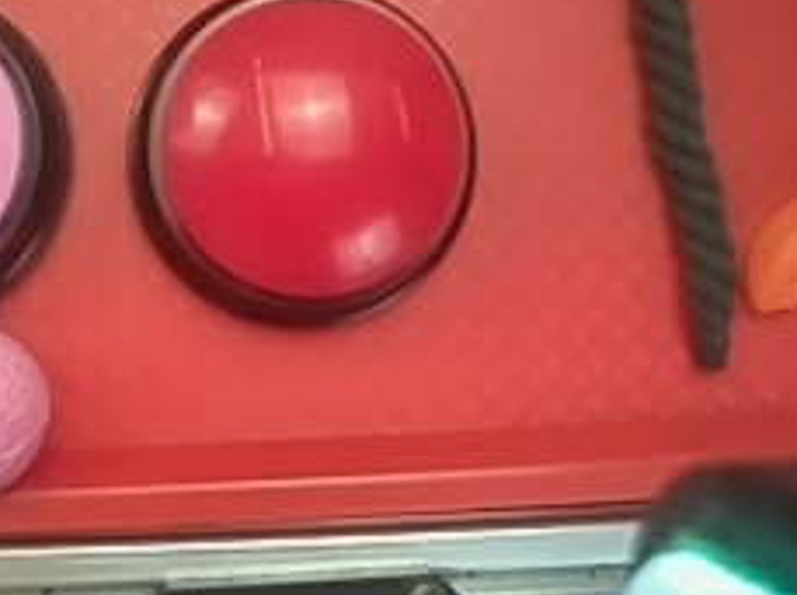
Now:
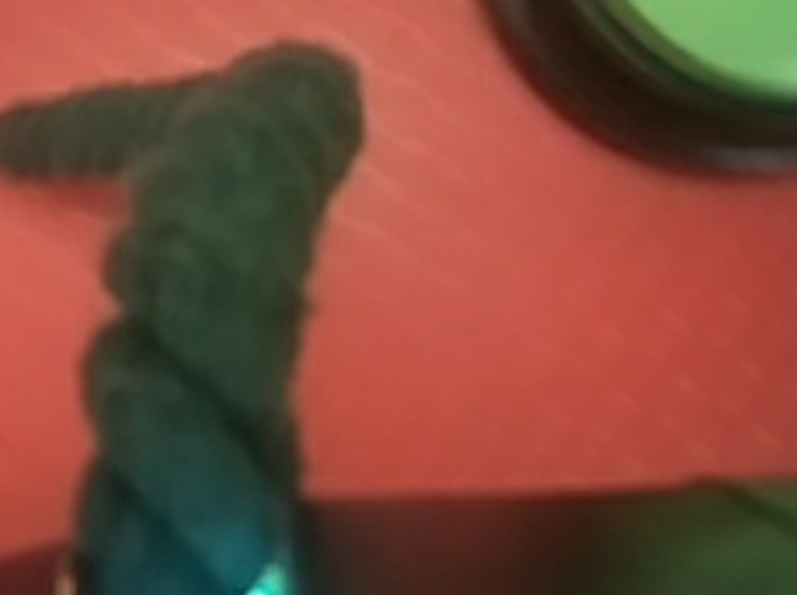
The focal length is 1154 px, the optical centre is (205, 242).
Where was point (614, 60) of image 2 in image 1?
out of view
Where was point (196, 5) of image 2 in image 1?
out of view
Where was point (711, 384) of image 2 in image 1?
out of view
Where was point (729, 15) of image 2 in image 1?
out of view
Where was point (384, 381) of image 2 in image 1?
out of view
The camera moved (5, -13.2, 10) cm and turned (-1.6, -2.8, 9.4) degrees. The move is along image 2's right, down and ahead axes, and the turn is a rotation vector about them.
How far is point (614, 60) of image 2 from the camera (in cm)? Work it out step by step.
Same point in image 1: out of view, so can't triangulate
Depth ≈ 18.6 cm
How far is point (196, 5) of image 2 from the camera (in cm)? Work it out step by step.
Same point in image 1: out of view, so can't triangulate
Depth ≈ 20.9 cm
